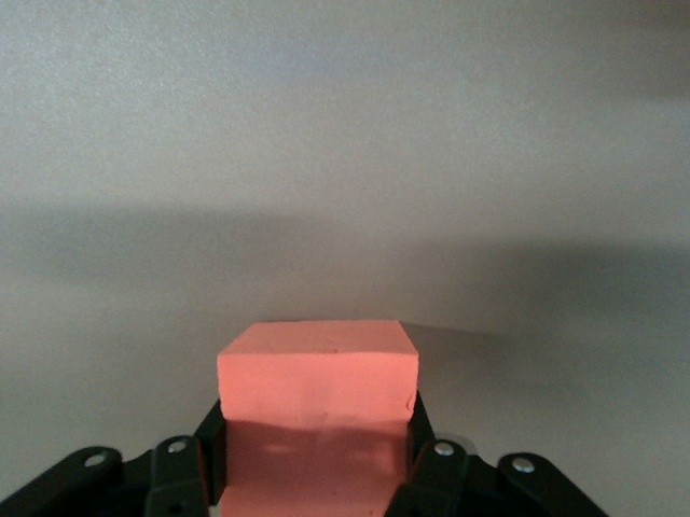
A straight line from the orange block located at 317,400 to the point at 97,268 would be 11.8cm long.
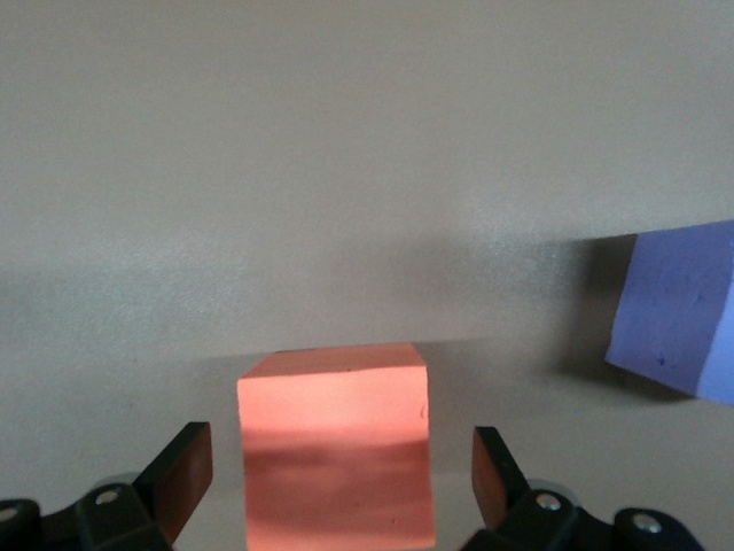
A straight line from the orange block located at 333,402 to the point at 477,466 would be 5.3cm long.
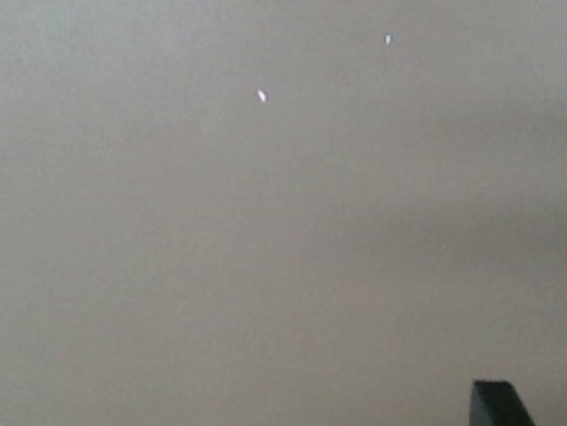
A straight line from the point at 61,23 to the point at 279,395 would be 32.7cm long.
